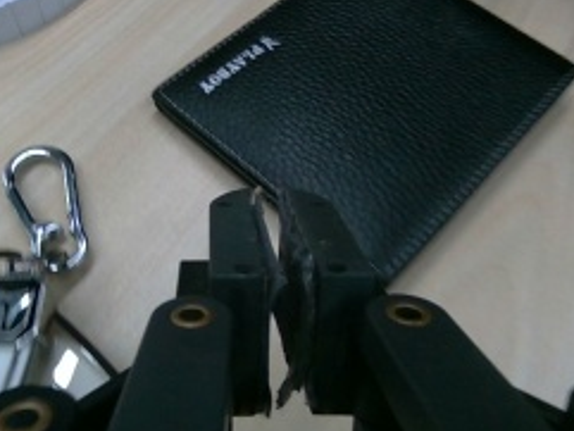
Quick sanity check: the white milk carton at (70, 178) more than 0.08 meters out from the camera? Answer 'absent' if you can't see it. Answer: absent
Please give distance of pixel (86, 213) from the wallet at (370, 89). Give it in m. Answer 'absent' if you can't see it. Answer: roughly 0.099 meters
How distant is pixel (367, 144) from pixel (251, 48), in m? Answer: roughly 0.053 meters
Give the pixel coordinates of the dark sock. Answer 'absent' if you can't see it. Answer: absent
